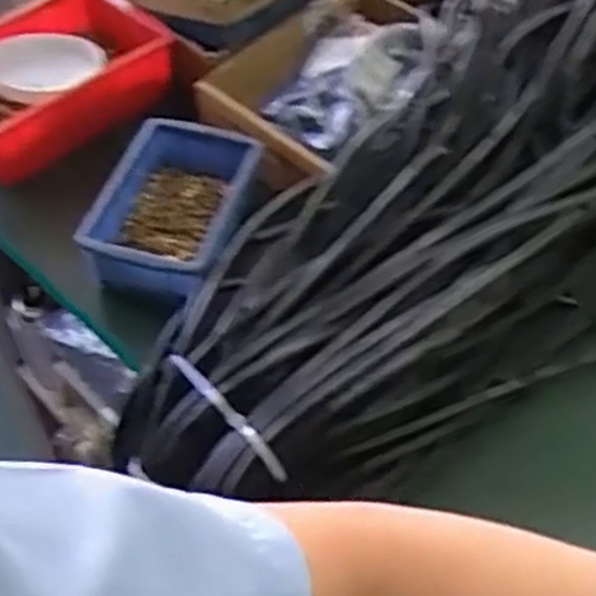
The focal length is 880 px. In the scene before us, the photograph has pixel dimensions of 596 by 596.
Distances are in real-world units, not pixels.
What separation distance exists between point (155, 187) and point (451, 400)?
0.957 ft

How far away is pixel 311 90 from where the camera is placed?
28.02 inches

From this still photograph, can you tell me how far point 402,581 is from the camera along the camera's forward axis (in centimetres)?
34.7

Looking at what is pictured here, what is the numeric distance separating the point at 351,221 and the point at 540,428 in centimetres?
18.7

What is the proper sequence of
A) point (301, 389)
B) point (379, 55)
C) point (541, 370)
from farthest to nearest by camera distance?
point (379, 55), point (541, 370), point (301, 389)

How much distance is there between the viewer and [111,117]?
2.477 feet

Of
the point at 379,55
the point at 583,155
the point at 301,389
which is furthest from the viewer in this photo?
the point at 379,55

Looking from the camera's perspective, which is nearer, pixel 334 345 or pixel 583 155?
pixel 334 345

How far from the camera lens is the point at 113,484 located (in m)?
0.282

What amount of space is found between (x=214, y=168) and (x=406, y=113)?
0.507ft

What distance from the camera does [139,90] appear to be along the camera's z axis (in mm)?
759

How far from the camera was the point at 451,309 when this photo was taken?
553 mm

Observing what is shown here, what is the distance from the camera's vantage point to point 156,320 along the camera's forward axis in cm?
63.8

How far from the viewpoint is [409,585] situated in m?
0.348

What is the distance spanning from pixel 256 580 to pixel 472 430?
0.283 meters

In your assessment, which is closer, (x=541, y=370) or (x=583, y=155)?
(x=541, y=370)

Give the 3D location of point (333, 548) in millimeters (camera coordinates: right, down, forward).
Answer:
(14, 100, 345)

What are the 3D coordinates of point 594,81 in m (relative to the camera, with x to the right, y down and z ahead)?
(0.238, -0.174, 0.731)

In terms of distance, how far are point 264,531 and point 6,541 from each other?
10.3 cm

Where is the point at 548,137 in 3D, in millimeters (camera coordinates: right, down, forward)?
(189, -120, 680)

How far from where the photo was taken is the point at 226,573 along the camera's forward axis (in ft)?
0.938

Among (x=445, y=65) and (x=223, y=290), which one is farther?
(x=445, y=65)

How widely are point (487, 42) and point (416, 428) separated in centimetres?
35.5
